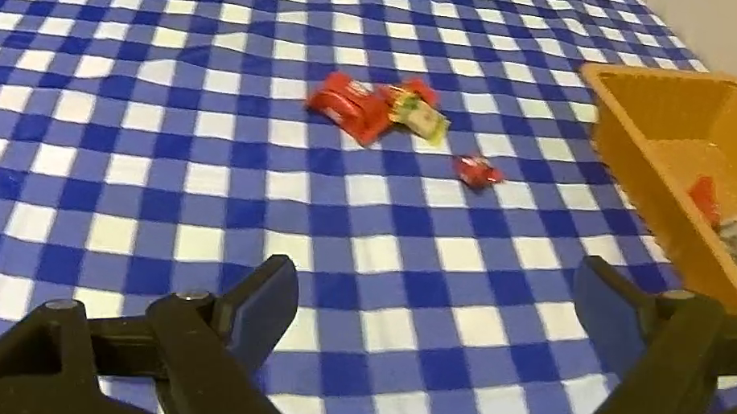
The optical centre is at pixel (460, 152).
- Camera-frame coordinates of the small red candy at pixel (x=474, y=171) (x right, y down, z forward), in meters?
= (0.027, 0.038, 0.430)
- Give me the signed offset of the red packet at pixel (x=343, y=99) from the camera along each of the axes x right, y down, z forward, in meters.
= (-0.070, -0.015, 0.450)
